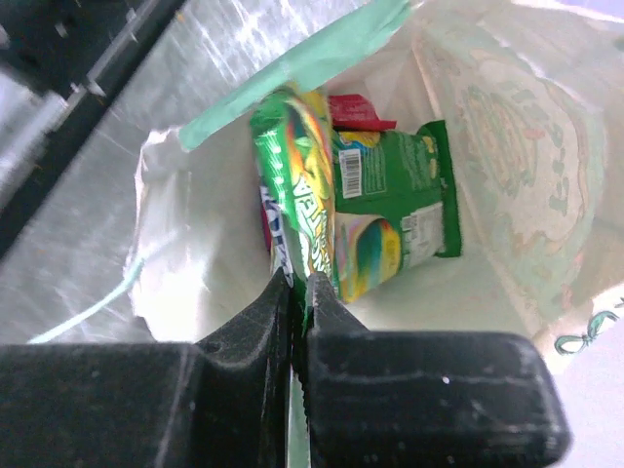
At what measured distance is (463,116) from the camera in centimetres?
34.0

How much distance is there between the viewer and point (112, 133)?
271 mm

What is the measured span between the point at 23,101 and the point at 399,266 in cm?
29.9

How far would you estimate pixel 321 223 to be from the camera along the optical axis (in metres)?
0.14

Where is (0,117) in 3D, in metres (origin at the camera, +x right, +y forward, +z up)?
(-0.194, 0.231, 0.069)

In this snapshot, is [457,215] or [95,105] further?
[457,215]

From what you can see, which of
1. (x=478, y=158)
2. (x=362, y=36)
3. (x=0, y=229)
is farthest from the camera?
(x=478, y=158)

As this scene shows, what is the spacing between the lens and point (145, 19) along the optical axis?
0.965ft

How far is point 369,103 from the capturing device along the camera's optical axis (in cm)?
36.9

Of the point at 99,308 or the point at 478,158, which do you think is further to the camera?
the point at 478,158

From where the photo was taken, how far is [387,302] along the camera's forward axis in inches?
13.62

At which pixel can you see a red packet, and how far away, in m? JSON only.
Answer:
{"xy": [359, 111], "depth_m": 0.349}

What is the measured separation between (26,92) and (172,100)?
9.3cm

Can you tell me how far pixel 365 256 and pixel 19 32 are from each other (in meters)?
0.28

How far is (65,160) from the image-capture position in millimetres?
252

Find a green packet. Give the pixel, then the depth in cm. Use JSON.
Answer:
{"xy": [297, 185], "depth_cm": 13.6}

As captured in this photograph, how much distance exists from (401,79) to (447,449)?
1.280 feet

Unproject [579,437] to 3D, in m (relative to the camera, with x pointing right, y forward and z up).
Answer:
(0.380, 0.553, -0.301)

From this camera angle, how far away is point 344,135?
12.35 inches
